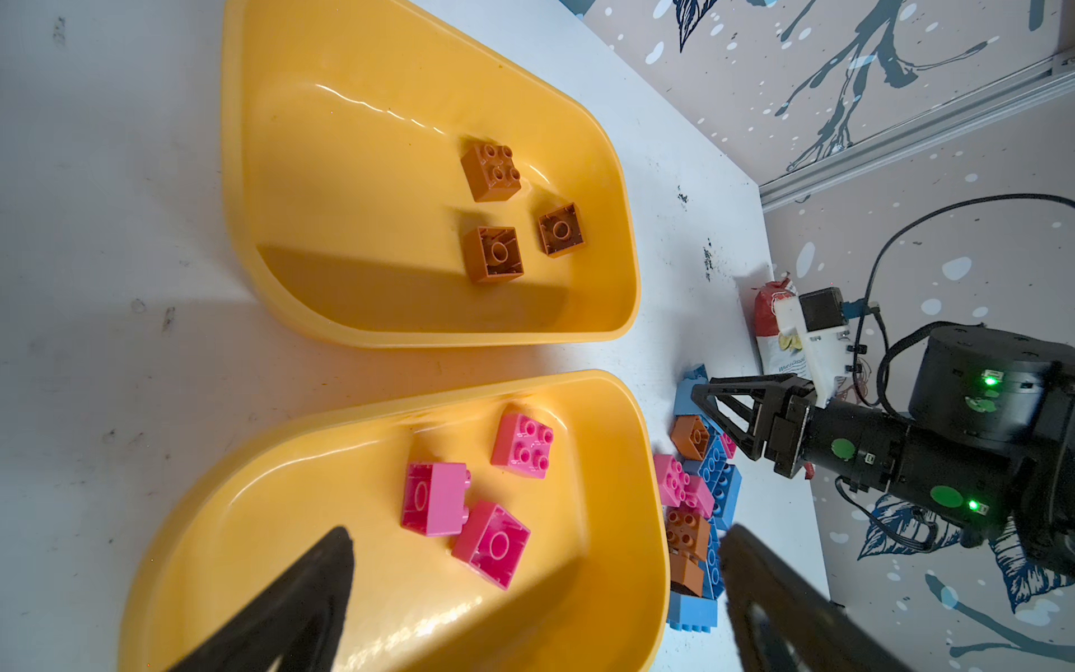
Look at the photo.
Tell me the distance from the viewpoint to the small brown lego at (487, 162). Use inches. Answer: 10.4
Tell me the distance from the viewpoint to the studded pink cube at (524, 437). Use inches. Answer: 9.5
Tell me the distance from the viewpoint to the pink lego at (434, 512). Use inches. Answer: 7.2
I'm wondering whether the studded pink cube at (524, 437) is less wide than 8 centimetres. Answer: yes
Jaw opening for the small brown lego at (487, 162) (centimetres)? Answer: 3.5
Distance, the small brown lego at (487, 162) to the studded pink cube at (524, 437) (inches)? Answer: 7.0
